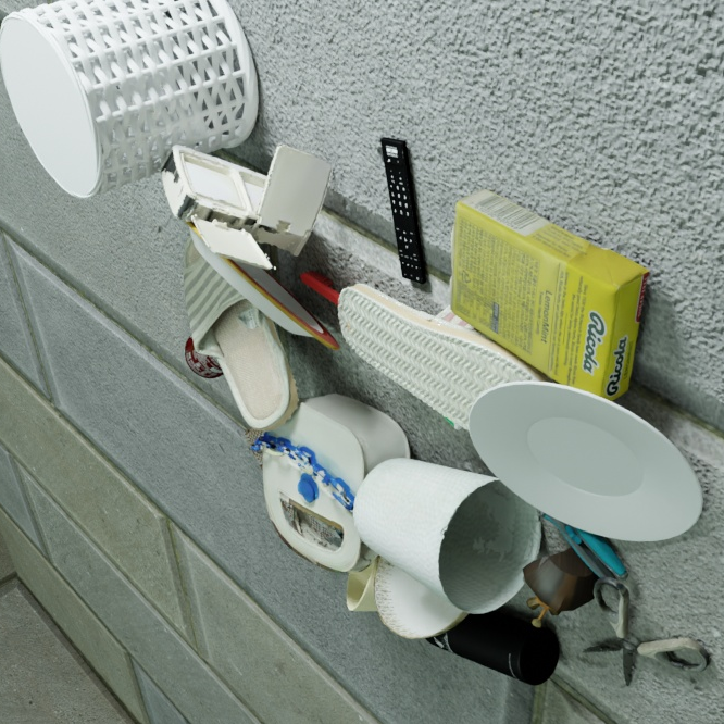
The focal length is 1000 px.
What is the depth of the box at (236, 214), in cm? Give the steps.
Edge pixels: (161, 177), (330, 177)
Physical size ≈ 16.2 cm
Size in the image = 330 − 161 = 169 px
Distance from the camera = focal length × physical size / size in the image = 1000 × 16.2 / 169 = 95.9 cm
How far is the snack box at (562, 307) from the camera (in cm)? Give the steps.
Edge pixels: (452, 251), (638, 342)
Physical size ≈ 16.8 cm
Size in the image = √((638 − 452)² + (342 − 251)²) = 207 px
Distance from the camera = focal length × physical size / size in the image = 1000 × 16.8 / 207 = 81.2 cm
